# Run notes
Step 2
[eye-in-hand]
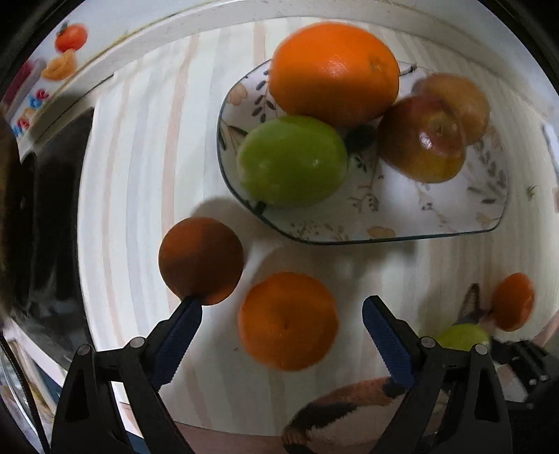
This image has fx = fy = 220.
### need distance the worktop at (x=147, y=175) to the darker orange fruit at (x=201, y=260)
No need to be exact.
My estimate is 12cm.

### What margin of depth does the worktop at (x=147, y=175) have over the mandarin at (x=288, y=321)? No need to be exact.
Depth difference is 5cm.

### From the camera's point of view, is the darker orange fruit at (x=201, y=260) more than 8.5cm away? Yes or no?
yes

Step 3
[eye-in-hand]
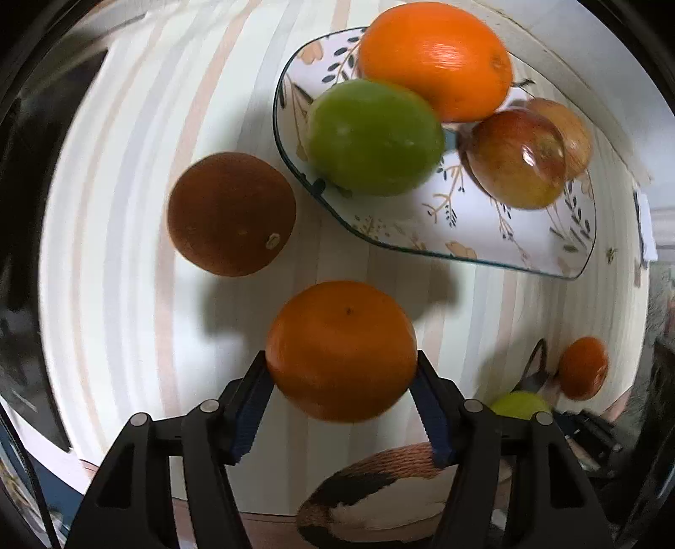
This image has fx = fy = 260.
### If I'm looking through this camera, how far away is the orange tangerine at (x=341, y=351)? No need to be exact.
It's roughly 9cm from the lens.

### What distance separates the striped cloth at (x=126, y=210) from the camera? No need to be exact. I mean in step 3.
About 12cm from the camera.

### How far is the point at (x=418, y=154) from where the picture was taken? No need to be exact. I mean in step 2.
Somewhere near 10cm.

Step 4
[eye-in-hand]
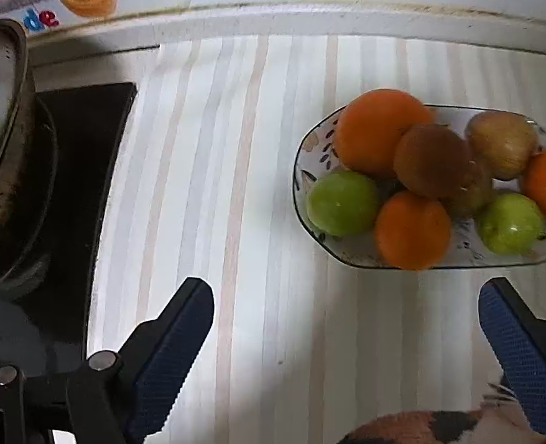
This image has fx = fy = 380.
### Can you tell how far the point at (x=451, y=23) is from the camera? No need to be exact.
I'd estimate 35cm.

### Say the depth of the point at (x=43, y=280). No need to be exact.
Its depth is about 37cm.

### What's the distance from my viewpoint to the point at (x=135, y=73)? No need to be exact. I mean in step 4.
The camera is 43cm from the point at (x=135, y=73).

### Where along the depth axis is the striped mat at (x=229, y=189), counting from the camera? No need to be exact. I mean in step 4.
37cm.

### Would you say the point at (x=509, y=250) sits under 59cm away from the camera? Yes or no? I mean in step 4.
yes

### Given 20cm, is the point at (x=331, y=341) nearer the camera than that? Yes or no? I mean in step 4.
no

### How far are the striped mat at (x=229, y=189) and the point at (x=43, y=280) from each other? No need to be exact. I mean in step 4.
My estimate is 24cm.

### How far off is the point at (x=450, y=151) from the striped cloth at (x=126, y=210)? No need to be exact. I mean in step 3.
Around 21cm.

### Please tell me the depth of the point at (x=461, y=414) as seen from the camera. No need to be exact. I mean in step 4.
Looks like 28cm.

